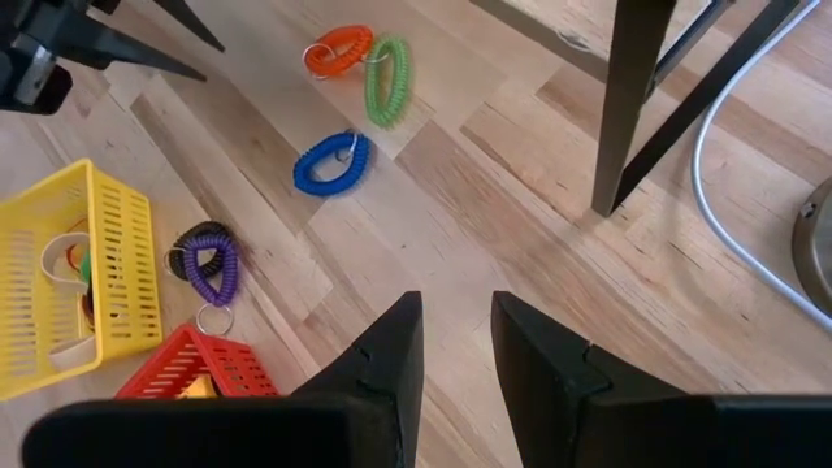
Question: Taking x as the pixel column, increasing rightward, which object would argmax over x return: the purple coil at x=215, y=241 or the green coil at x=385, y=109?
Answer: the green coil

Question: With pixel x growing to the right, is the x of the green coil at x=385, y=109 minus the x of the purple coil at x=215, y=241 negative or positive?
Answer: positive

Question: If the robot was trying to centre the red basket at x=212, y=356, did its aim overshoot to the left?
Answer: no

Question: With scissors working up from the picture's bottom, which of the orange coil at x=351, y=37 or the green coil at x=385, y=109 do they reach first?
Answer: the green coil

